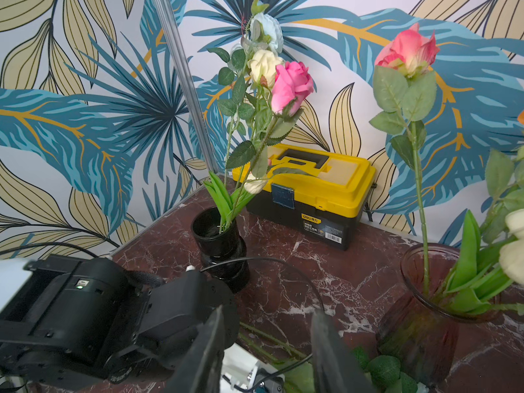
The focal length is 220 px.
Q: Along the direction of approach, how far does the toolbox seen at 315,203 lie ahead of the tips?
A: ~15 inches.
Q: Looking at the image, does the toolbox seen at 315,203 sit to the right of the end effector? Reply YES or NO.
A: YES.
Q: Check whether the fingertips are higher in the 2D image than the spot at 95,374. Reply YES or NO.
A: YES.
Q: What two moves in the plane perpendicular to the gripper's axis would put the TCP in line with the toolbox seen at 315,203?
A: 4 inches right / 6 inches down.
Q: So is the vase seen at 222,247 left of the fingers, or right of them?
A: Left.
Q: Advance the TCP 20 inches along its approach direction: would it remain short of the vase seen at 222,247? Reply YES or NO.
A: NO.
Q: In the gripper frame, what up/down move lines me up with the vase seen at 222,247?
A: 8 inches down.
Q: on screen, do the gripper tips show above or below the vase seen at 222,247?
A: Below.
